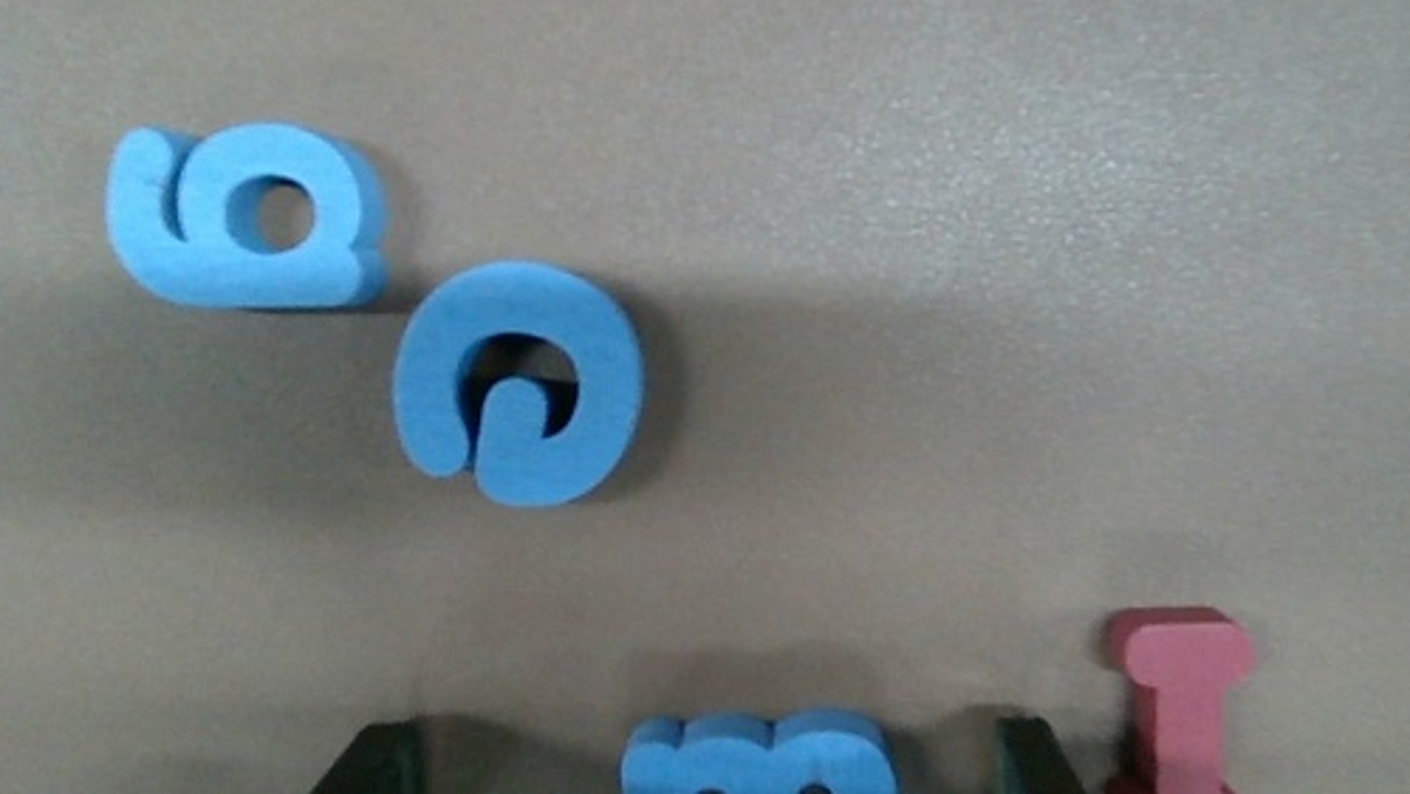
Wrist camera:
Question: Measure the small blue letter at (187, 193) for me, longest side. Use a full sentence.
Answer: End to end, the small blue letter at (187, 193) spans about 0.034 m.

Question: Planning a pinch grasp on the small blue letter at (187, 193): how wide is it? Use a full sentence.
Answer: To fit around the small blue letter at (187, 193), the fingers should spread 0.023 m.

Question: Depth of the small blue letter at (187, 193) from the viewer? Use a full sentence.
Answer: Seen from the camera, the small blue letter at (187, 193) lies at a depth of 0.138 m.

